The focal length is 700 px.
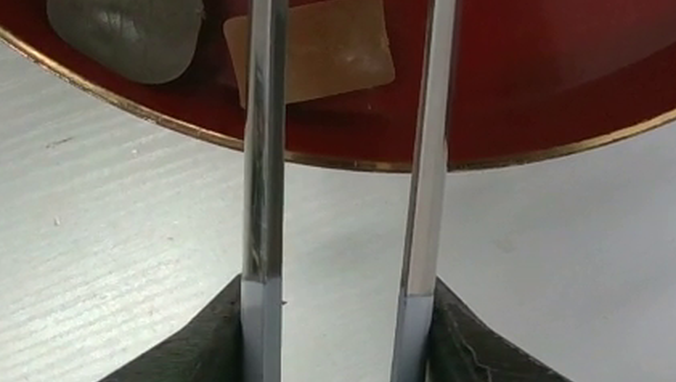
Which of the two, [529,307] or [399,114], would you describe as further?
[529,307]

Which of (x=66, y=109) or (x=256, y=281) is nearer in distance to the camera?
(x=256, y=281)

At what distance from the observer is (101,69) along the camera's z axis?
155 millimetres

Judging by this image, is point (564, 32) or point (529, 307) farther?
point (529, 307)

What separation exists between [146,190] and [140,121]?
0.018 metres

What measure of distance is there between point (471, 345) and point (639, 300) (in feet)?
0.389

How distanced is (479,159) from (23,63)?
0.380 ft

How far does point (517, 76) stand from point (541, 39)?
11 millimetres

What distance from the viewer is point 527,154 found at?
0.158 m

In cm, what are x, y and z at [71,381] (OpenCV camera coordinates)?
(-7.5, 5.4, 19.5)

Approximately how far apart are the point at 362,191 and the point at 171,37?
64mm

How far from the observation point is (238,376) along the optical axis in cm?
10.4

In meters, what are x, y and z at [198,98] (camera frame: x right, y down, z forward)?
(-0.032, -0.021, 0.161)

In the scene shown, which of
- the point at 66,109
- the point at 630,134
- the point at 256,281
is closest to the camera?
the point at 256,281

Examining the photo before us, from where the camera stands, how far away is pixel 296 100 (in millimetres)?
161

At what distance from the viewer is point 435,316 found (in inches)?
4.51

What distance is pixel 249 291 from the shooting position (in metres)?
0.123

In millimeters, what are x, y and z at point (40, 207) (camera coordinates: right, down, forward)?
(-79, 5, 184)

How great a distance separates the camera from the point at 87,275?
7.43 inches

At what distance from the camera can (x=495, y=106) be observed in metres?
0.176

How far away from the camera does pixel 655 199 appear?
0.190 metres

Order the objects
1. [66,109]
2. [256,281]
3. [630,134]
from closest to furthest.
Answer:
1. [256,281]
2. [630,134]
3. [66,109]
